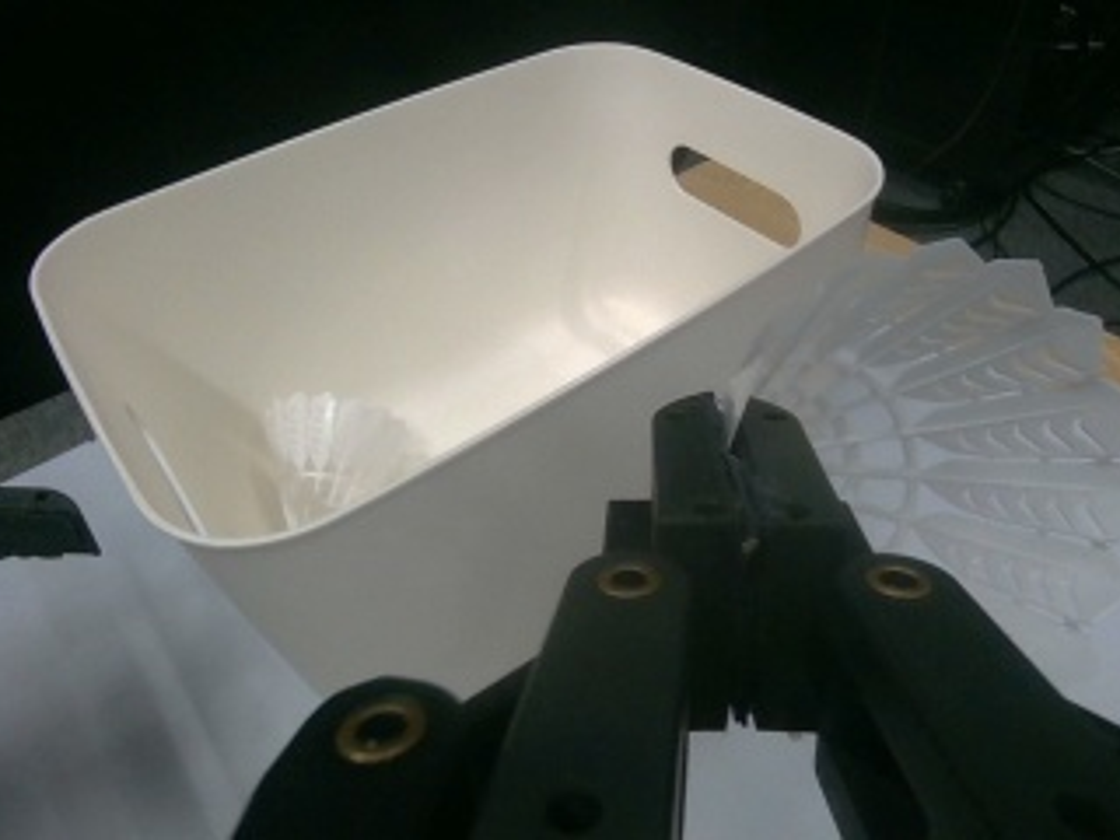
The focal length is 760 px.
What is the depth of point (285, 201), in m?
0.305
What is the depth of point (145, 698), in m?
0.297
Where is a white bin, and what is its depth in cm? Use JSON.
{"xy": [456, 264], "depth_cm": 37.6}
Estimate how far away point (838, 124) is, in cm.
145.2
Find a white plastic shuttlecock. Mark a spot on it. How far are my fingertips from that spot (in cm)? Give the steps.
Where the fingertips would meet: at (703, 464), depth ≈ 11.2 cm
White plastic shuttlecock: at (341, 446), depth ≈ 32.0 cm
Forward = object depth - fingertip depth = 32.0 - 11.2 = 20.8 cm
Right of the fingertips ≈ -13.6 cm
Down from the fingertips ≈ 0.5 cm
Straight-line distance = √(forward² + right² + down²) = √(20.8² + (-13.6)² + 0.5²) = 24.9 cm
